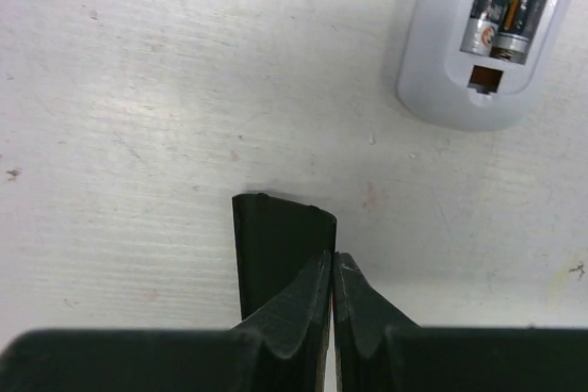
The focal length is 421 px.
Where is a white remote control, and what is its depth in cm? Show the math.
Pixel: (469, 71)
Edges: (413, 15), (549, 49)
Size in the image = √((549 − 413)² + (49 − 15)²) = 140 px
Real size ≈ 4.3 cm
Depth = focal length × real size ÷ size in the image = 421 × 4.3 ÷ 140 = 12.9 cm
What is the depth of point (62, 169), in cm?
15.0
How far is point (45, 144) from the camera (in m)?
0.145
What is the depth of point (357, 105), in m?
0.148
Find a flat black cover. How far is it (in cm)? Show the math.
Pixel: (279, 240)
Edges: (237, 257), (334, 248)
Size in the image = √((334 − 237)² + (257 − 248)²) = 97 px
Real size ≈ 3.9 cm
Depth = focal length × real size ÷ size in the image = 421 × 3.9 ÷ 97 = 16.9 cm
